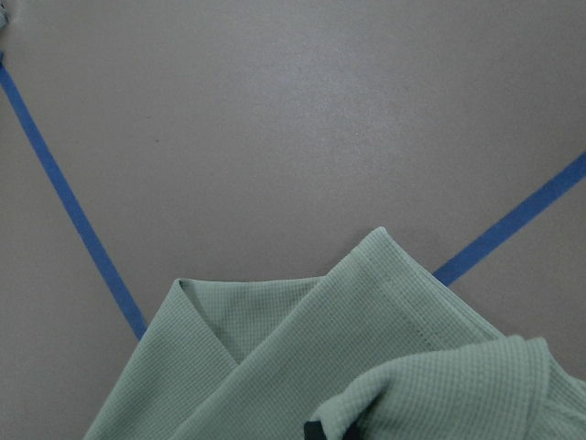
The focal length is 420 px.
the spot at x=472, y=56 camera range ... 0.26 m.
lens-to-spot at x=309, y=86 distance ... 0.28 m.
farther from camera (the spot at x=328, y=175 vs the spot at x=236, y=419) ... The spot at x=328, y=175.
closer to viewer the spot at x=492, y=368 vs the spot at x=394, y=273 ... The spot at x=492, y=368.
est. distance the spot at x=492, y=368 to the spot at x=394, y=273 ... 0.06 m.
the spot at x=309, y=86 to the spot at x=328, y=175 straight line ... 0.07 m.
